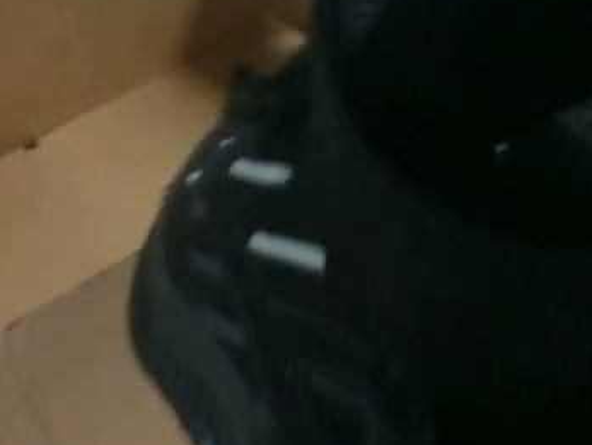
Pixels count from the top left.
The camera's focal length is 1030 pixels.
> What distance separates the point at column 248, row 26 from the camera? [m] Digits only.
0.591
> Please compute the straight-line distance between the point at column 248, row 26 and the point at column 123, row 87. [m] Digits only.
0.084
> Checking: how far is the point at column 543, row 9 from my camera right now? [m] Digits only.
0.140
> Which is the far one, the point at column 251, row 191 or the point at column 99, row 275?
point at column 99, row 275
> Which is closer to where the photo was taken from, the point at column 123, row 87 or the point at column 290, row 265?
point at column 290, row 265
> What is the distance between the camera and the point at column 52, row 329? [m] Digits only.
0.291
